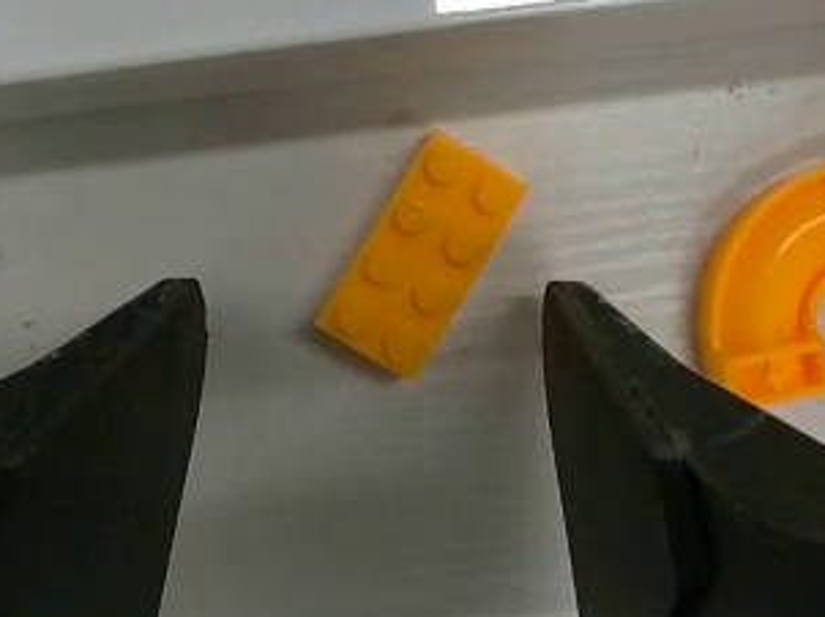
the table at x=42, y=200 depth value: 15 cm.
physical length of the flat orange brick: 3 cm.
real distance the flat orange brick at x=424, y=249 to the table: 6 cm.
